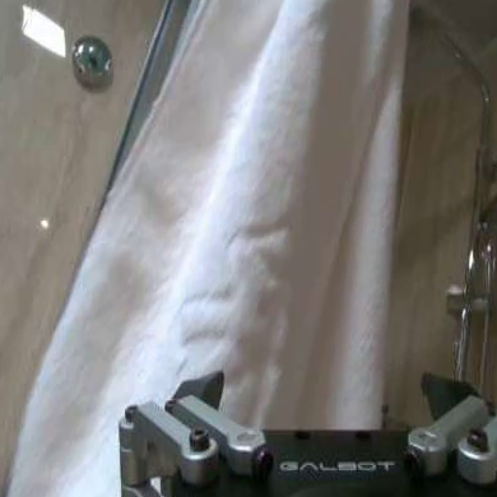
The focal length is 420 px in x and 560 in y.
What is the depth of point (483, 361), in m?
0.892
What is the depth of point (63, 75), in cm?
91.9
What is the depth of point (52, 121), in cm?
89.6
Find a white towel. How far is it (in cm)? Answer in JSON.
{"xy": [240, 250], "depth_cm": 25.1}
